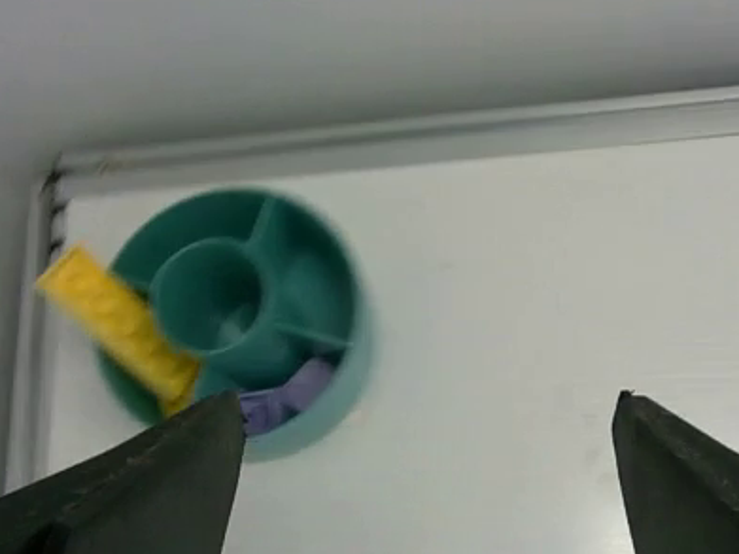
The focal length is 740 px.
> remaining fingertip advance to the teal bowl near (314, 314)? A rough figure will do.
0.22 m
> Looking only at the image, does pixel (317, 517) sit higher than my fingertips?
no
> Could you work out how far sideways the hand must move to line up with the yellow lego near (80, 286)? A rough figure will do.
left by 0.19 m
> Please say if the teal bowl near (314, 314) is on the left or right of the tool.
left
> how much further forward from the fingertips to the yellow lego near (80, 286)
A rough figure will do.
0.18 m
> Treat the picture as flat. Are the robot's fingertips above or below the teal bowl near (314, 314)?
below
